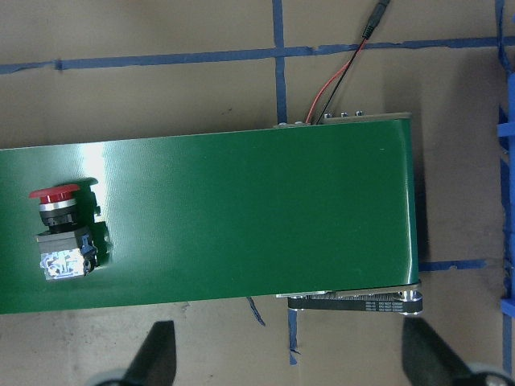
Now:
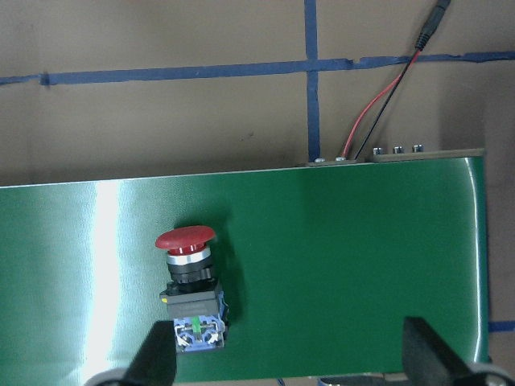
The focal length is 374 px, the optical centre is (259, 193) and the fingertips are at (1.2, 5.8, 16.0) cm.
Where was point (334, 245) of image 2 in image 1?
[291, 190]
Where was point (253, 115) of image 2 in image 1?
[231, 93]
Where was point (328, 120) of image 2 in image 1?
[293, 96]
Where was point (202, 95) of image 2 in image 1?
[189, 77]
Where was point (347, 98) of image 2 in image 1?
[308, 78]
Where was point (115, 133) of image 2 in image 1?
[116, 108]
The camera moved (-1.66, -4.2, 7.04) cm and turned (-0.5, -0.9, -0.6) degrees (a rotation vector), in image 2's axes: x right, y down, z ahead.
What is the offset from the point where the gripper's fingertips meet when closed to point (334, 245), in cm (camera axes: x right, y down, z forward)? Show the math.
Same point in image 1: (291, 190)
Lens distortion: small
Without the rotation = (291, 190) rotated by (0.5, 0.9, 0.6) degrees = (297, 187)
Disparity in y = 187 − 245 = -58 px
Pixels from centre = 187 − 193 = -6 px
Depth = (focal length × move down − pixels from centre × move ahead) / disparity = (374 × (-4.2) − (-6) × 7.04) / (-58) = (-1570.8 − (-42.24)) / (-58) = -1528.56 / (-58) = 26.4 cm
Right of the camera = (x − centre x) × depth / focal length = (334 − 259) × 26.4 / 374 = 5.3 cm
Down from the camera = (y − centre y) × depth / focal length = (245 − 193) × 26.4 / 374 = 3.7 cm
From the fingertips = (right, down, depth) − fingertips = (5.3, 3.7, 26.4) − (1.2, 5.8, 16.0) = (4.1, -2.1, 10.4) cm
Is that point where the fingertips would close? no
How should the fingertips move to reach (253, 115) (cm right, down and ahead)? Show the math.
Same point in image 1: (231, 93)
Lens distortion: small
Without the rotation = (231, 93) rotated by (0.5, 0.9, 0.6) degrees = (238, 89)
Disparity in y = 89 − 115 = -26 px
Pixels from centre = 89 − 193 = -104 px
Depth = (focal length × move down − pixels from centre × move ahead) / disparity = (374 × (-4.2) − (-104) × 7.04) / (-26) = (-1570.8 − (-732.16)) / (-26) = -838.64 / (-26) = 32.3 cm
Right of the camera = (x − centre x) × depth / focal length = (253 − 259) × 32.3 / 374 = -0.5 cm
Down from the camera = (y − centre y) × depth / focal length = (115 − 193) × 32.3 / 374 = -6.7 cm
From the fingertips = (right, down, depth) − fingertips = (-0.5, -6.7, 32.3) − (1.2, 5.8, 16.0) = (-1.7, -12.5, 16.3) cm
Is that point where the fingertips would close? no
